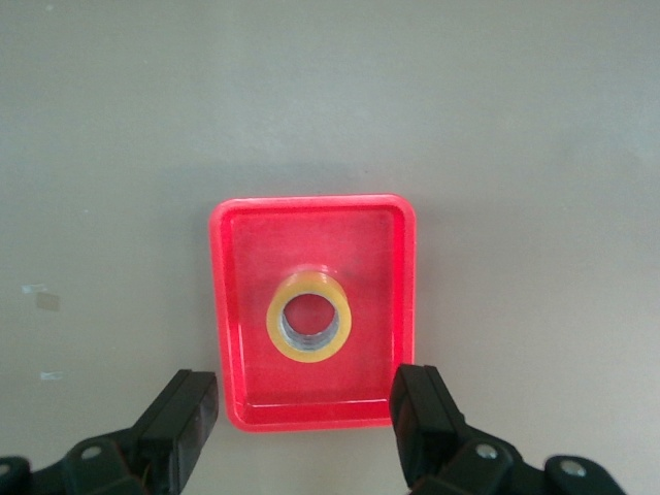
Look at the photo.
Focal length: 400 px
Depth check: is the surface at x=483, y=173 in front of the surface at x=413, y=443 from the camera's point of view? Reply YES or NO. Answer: NO.
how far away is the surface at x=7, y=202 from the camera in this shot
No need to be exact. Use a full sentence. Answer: The distance from the camera to the surface at x=7, y=202 comes out to 52 cm.
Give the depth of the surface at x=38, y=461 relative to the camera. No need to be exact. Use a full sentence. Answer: The distance from the camera to the surface at x=38, y=461 comes out to 60 cm.
